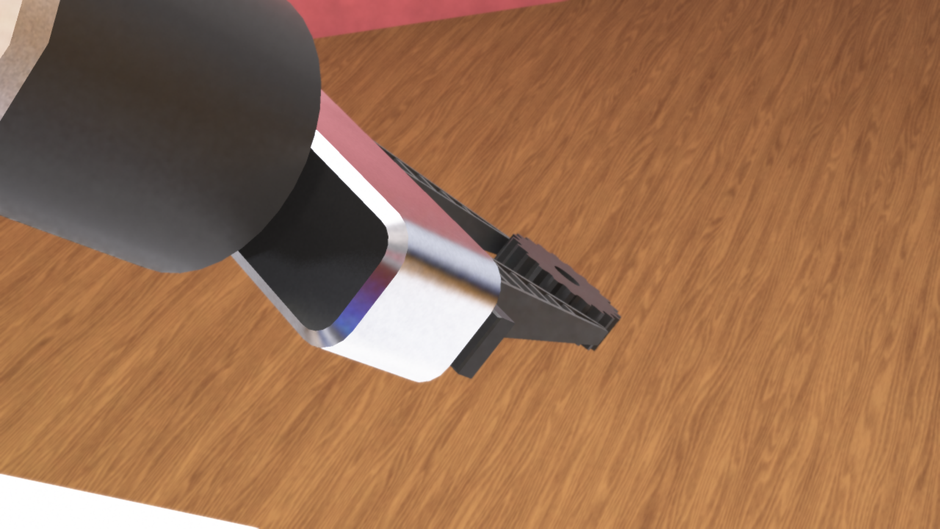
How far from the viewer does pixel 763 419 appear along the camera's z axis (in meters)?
2.344

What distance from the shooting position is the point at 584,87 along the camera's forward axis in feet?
10.893

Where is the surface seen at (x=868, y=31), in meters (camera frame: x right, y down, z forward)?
(0.788, -0.461, 3.563)

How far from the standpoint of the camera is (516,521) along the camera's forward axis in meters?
2.154

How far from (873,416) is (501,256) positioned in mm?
1959

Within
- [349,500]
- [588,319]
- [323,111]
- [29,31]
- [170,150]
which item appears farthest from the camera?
[349,500]

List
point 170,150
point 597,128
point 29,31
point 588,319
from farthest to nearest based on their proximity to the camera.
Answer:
point 597,128
point 588,319
point 170,150
point 29,31

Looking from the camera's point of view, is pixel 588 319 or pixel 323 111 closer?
pixel 323 111

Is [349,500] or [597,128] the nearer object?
[349,500]

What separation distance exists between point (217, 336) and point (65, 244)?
0.391 metres

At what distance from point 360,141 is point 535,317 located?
0.069 m

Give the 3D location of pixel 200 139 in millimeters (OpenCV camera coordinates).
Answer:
(-48, -22, 324)

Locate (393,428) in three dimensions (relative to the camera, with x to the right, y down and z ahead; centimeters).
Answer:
(-9.8, 21.2, 233.0)

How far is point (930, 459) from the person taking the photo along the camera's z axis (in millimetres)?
2261

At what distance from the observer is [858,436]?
230.7 centimetres

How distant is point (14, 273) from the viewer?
106.51 inches

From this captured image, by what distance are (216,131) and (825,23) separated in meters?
3.391

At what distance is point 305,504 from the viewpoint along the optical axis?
2186mm

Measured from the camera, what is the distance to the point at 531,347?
250.6 cm

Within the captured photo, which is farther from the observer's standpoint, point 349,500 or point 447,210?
point 349,500

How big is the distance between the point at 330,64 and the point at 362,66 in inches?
2.49

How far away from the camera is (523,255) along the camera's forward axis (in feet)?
1.525

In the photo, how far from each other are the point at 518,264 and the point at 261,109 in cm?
14.1
